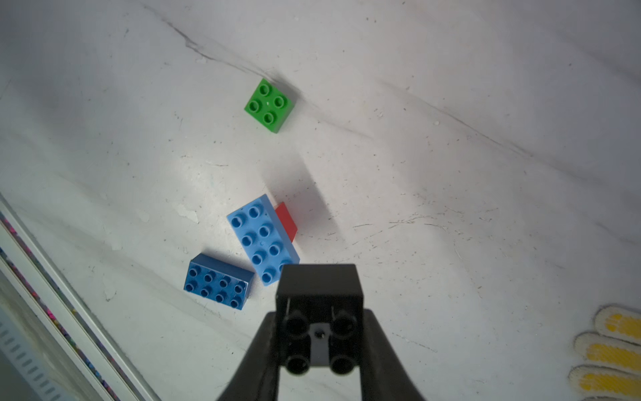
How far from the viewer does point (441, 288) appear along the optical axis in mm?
241

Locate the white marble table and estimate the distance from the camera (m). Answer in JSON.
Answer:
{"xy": [451, 174], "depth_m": 0.222}

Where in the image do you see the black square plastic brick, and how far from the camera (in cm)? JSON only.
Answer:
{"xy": [318, 282], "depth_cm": 8.5}

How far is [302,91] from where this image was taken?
0.216 metres

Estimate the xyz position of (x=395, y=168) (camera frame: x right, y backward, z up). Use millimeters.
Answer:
(78, -223, 25)

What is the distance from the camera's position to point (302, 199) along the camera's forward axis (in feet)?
0.763

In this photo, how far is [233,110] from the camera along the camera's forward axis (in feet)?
0.729

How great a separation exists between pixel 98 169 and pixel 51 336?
21.1cm

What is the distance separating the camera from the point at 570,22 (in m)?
0.197

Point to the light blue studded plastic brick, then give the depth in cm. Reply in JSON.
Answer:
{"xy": [259, 240], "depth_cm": 18.1}

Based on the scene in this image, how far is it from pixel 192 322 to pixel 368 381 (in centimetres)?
27.0

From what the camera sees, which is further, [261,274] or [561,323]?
[561,323]

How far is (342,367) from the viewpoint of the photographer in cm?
6.8

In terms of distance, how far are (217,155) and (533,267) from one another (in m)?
0.343

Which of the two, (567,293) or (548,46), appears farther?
(567,293)

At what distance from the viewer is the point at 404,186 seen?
22.6 cm

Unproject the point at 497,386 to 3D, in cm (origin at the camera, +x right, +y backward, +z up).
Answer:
(20.7, -25.7, -20.2)

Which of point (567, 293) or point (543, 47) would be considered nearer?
point (543, 47)

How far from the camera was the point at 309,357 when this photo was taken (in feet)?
0.233

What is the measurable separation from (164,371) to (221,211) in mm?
206
